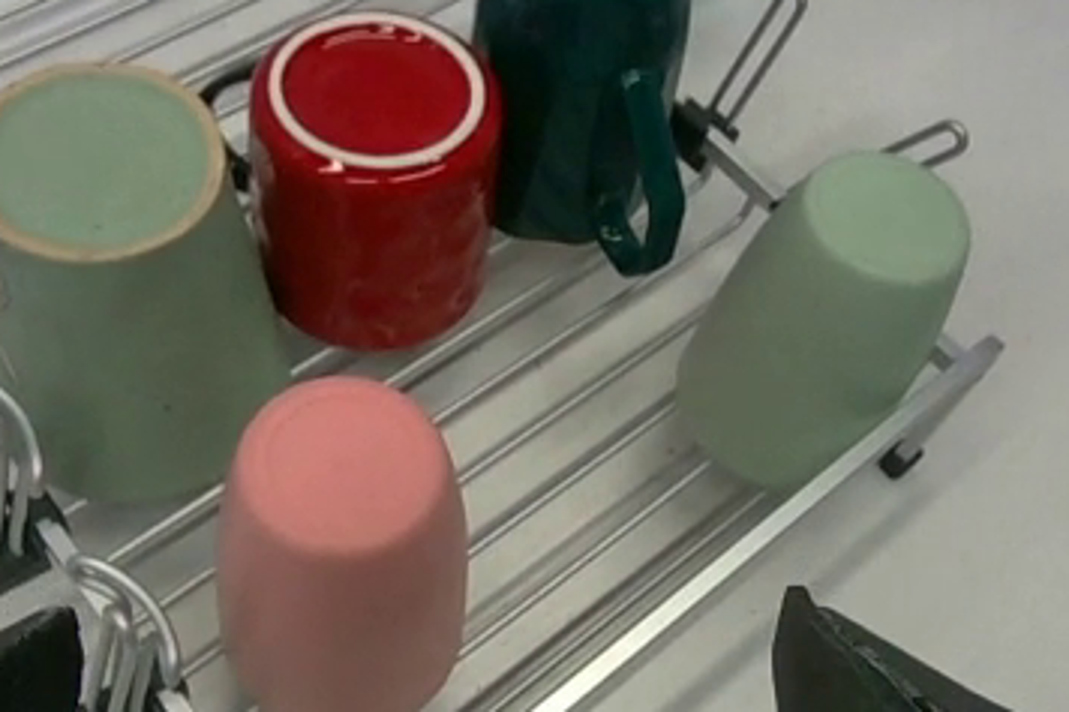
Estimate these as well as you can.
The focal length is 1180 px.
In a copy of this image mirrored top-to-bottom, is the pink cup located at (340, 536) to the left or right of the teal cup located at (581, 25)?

left

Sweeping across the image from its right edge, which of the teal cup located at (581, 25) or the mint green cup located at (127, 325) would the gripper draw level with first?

the teal cup

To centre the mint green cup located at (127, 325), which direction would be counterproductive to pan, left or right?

right

